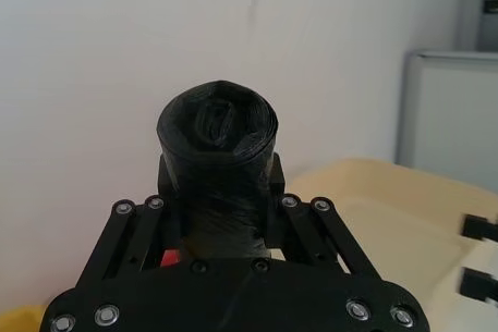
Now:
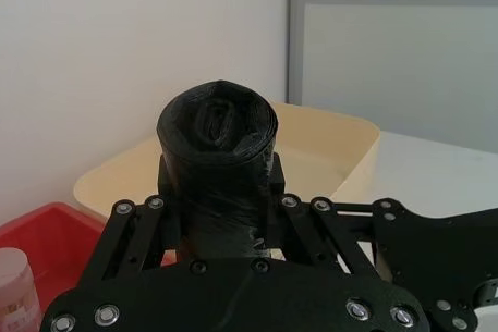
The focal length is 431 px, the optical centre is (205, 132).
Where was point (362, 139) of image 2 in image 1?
[484, 210]
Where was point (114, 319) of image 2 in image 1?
on the gripper
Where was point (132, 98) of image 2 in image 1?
hidden
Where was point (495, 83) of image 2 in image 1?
out of view
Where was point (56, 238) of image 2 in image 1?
hidden
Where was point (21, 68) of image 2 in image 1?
hidden
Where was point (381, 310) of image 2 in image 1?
on the gripper
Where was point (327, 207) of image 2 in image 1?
on the gripper
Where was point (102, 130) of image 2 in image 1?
hidden
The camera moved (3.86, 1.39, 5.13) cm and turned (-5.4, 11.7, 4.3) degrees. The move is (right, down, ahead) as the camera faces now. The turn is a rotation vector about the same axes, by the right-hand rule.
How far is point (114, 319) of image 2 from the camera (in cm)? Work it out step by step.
Same point in image 1: it moves with the camera, so can't triangulate
Depth: about 10.5 cm
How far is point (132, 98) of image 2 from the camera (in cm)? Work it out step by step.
Same point in image 1: hidden, so can't triangulate
Depth: about 56.6 cm
